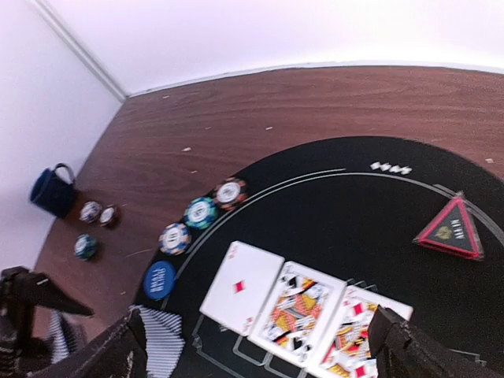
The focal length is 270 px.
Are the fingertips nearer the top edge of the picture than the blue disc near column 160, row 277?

no

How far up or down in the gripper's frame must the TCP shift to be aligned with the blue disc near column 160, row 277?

down: 13.2 cm

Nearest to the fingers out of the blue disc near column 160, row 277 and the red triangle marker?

red triangle marker

